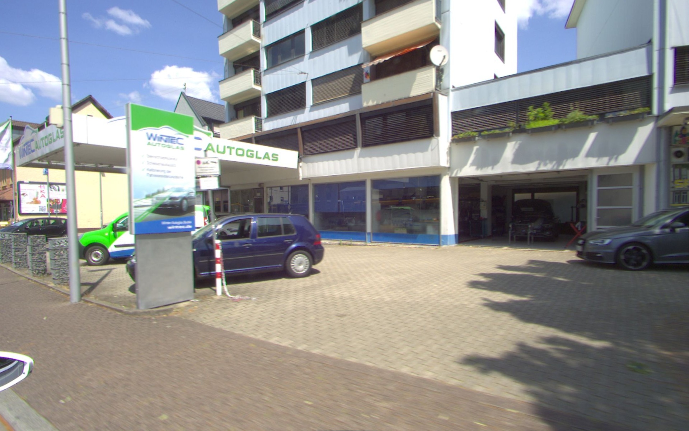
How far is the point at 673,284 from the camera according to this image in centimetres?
653

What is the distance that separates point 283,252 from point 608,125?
10.5 meters

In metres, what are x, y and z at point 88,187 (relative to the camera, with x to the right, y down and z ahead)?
(-25.49, -3.30, 35.05)

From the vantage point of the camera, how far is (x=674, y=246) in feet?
25.1

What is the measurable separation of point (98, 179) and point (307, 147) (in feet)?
96.1

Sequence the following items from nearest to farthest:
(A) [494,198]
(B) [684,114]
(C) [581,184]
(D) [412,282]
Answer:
(D) [412,282] → (B) [684,114] → (C) [581,184] → (A) [494,198]

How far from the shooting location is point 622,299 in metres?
5.54

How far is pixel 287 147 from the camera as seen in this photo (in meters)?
18.7

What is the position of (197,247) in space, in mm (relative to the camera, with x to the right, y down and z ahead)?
(-2876, 476, 6872)

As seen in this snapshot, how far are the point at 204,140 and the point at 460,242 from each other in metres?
11.2

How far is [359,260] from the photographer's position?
34.5 ft

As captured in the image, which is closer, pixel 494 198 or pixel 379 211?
pixel 379 211

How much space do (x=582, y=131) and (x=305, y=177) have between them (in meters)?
11.7

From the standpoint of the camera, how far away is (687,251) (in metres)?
7.59

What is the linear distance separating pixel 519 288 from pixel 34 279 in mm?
10453

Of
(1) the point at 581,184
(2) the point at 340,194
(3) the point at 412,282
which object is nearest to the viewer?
(3) the point at 412,282

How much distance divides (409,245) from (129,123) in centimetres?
1128

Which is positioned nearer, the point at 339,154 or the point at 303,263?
the point at 303,263

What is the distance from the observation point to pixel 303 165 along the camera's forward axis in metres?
17.9

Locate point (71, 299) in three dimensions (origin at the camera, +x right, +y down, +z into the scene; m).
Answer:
(-4.69, 1.27, 6.05)

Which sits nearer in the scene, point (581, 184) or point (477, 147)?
point (477, 147)

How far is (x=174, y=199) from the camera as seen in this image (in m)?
5.75

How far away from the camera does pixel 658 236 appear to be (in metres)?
7.76
